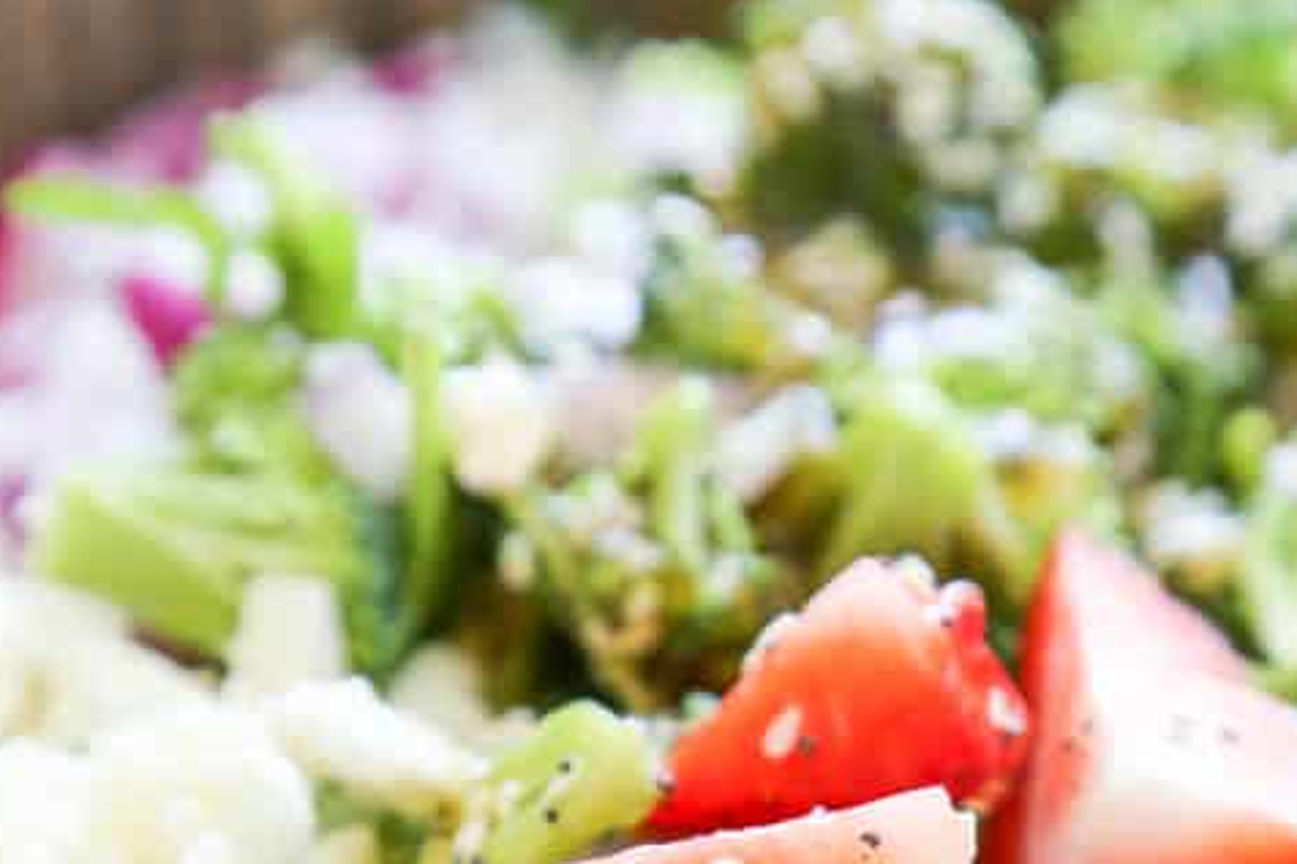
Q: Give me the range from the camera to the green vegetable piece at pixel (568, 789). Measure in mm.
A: 263 mm
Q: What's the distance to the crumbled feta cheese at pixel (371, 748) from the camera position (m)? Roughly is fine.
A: 0.27 m
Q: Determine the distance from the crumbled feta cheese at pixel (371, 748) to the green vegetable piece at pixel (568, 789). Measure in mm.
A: 13 mm
